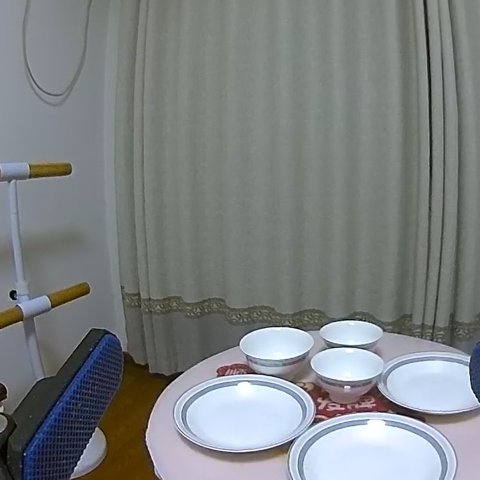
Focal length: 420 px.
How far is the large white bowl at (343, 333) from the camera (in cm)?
77.0
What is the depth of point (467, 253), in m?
1.364
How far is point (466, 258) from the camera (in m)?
1.371
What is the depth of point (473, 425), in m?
0.492
